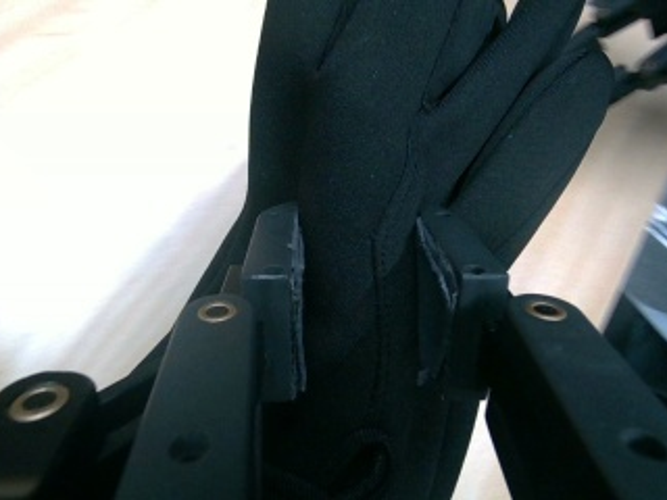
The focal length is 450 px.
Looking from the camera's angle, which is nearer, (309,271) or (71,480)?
(71,480)

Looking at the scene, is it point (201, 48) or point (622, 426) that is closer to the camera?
point (622, 426)

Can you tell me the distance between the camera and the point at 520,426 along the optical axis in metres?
0.066

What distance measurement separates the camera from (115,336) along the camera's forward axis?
8.12 inches

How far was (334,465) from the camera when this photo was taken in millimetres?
98

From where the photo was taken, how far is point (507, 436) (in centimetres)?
7.1

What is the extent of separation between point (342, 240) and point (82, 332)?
16.3 cm

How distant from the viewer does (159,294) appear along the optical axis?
0.712 ft

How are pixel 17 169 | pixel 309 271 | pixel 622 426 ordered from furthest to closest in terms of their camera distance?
pixel 17 169
pixel 309 271
pixel 622 426

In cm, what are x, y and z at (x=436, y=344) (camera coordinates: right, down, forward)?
(2.0, 1.9, 9.0)

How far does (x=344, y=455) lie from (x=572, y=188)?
10.83 inches

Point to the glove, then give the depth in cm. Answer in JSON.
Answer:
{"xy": [372, 126], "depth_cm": 9.4}

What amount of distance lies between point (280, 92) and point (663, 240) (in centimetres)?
134.5

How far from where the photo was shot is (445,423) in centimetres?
10.4

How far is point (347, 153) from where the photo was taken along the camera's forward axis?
0.311ft

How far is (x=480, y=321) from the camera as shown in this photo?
0.079 metres

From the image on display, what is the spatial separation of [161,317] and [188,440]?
176 millimetres

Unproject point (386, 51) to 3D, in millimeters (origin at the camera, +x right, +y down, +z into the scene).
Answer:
(11, -41, 93)
